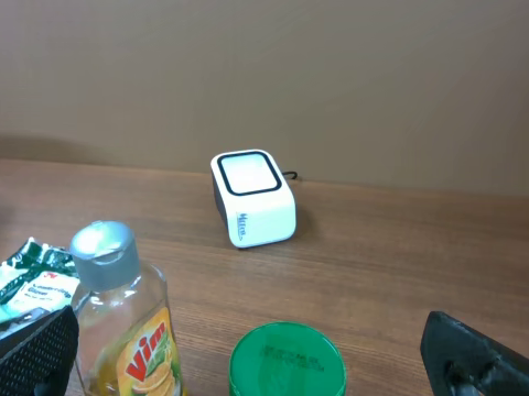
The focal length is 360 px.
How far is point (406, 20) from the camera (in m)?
0.49
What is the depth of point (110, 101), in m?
0.67
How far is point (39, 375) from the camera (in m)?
0.08
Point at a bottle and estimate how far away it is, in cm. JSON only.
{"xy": [127, 363], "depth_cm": 19.2}
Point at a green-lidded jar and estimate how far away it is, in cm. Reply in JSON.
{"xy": [287, 363], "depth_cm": 20.2}
